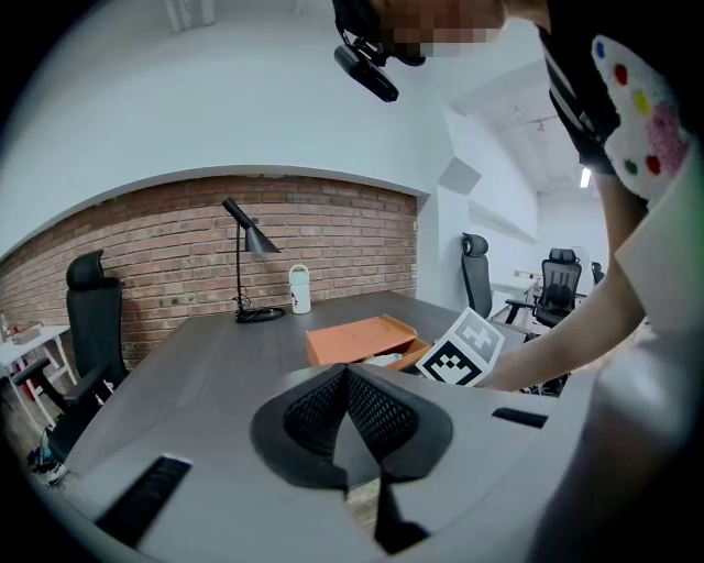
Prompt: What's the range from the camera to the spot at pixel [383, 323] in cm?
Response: 45.7

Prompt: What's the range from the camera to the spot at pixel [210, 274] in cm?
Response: 67.6

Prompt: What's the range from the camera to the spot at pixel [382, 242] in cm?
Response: 106.8

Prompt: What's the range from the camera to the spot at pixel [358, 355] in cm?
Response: 32.3

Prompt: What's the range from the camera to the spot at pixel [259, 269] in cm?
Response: 77.9

